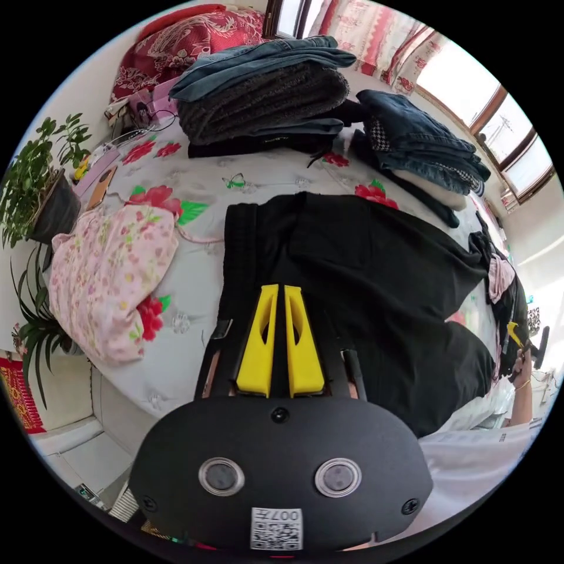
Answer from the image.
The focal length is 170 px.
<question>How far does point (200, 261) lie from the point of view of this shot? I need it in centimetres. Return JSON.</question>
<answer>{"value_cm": 30.7}</answer>
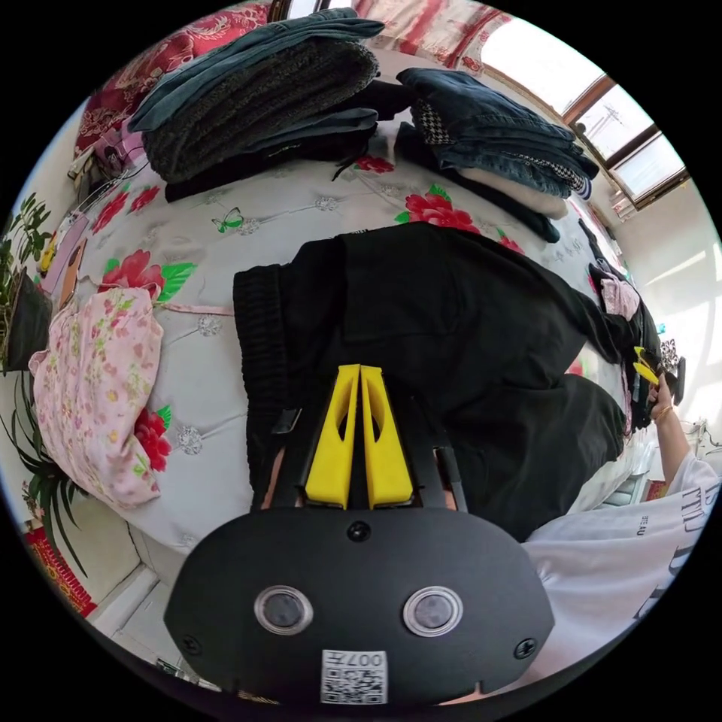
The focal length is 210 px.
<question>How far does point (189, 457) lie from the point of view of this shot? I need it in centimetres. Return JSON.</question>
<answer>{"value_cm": 21.9}</answer>
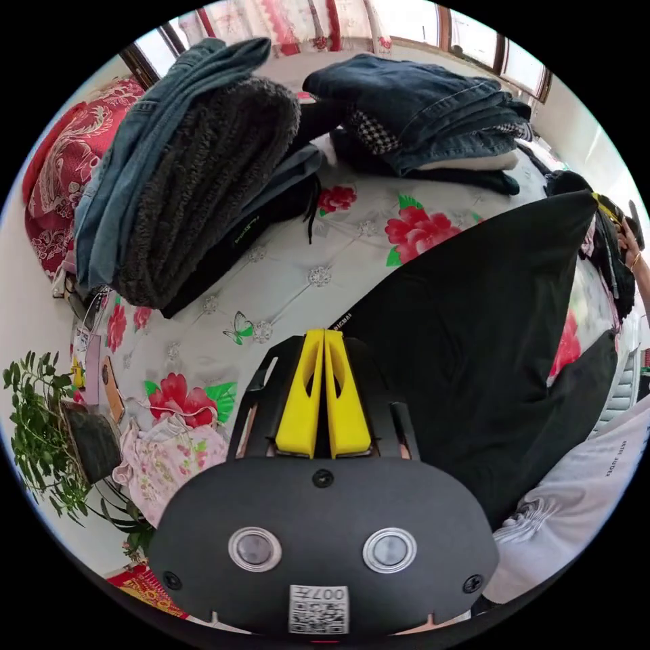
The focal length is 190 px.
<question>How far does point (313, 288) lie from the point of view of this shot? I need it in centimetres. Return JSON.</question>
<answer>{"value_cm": 33.7}</answer>
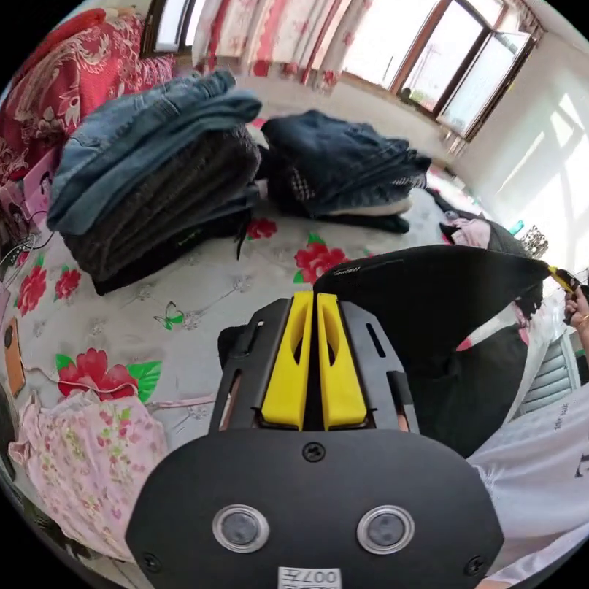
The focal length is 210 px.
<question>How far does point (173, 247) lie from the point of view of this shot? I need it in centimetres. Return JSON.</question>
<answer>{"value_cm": 45.3}</answer>
